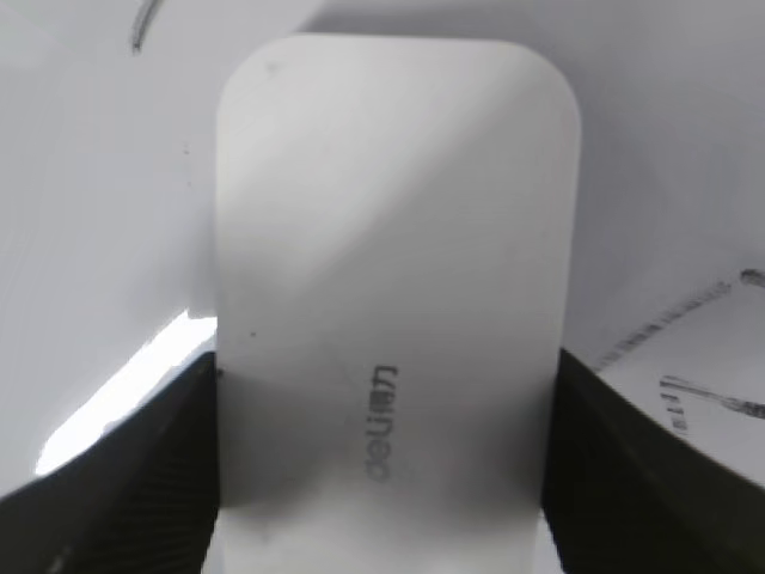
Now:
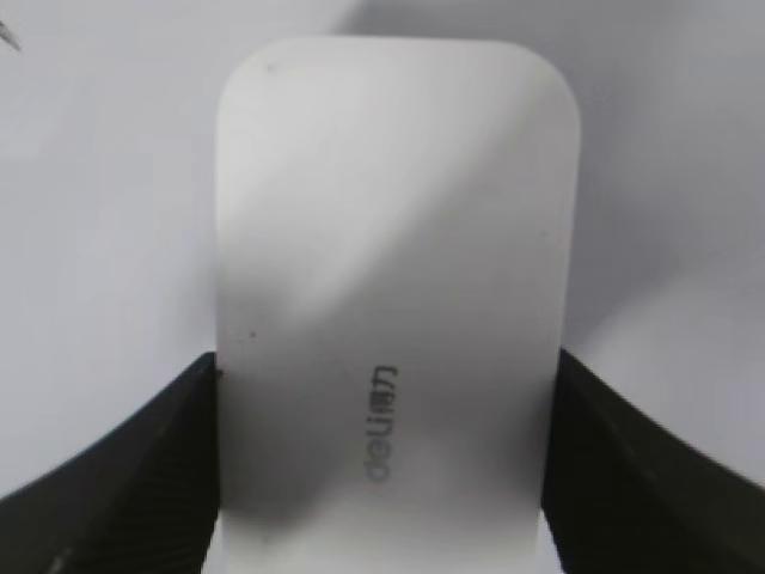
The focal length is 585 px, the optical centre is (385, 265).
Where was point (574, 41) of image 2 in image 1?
out of view
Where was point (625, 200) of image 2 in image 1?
out of view
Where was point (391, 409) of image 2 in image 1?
moved
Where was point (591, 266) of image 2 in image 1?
out of view
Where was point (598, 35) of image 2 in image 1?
out of view
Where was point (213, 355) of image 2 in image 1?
on the gripper
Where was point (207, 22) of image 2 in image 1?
out of view
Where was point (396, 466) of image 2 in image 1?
moved
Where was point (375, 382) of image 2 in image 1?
moved
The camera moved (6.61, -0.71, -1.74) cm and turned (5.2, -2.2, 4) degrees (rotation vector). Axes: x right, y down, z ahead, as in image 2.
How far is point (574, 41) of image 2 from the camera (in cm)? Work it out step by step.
In image 1: out of view, so can't triangulate
Depth ≈ 15.1 cm
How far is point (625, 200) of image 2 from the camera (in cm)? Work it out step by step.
In image 1: out of view, so can't triangulate
Depth ≈ 15.6 cm
